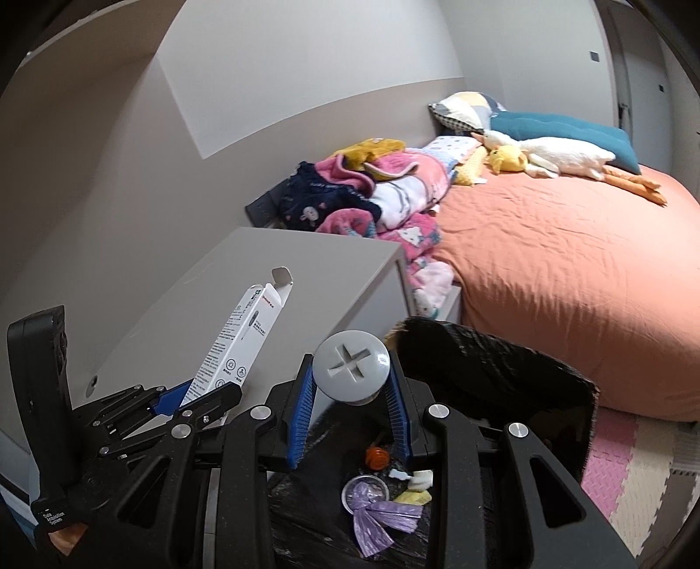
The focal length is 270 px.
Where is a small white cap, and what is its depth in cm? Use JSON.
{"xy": [351, 368], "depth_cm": 10.5}
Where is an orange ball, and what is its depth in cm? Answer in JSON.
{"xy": [377, 459], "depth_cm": 40.5}
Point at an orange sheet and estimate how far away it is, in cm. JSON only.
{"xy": [574, 269], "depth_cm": 56.2}
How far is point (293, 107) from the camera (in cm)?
67.8
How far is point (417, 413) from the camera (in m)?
0.078
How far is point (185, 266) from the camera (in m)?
0.578
